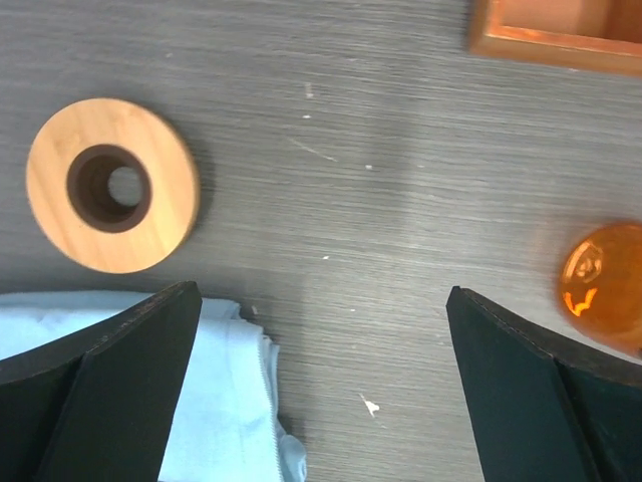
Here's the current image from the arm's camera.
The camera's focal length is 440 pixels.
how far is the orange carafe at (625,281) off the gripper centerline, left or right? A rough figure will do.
About 18 cm right.
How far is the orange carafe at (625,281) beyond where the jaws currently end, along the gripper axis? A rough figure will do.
It's 6 cm.
